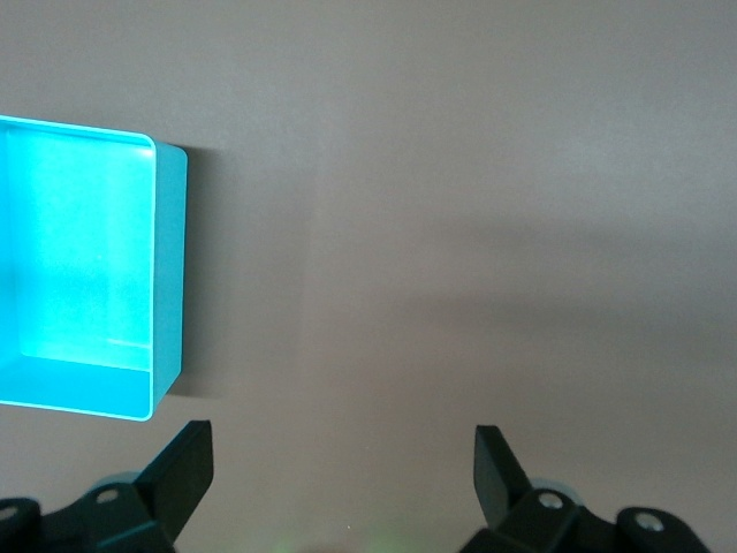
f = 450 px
Q: Euclidean distance, fingertips → the bin at pixel [161, 277]? Answer in inches. No need to be exact. Number only.
A: 16
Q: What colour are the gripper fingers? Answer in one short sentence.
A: The gripper fingers are black.
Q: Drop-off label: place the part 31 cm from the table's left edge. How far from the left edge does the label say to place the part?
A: 31 cm
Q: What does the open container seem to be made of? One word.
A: Plastic
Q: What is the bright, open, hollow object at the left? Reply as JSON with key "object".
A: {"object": "bin"}
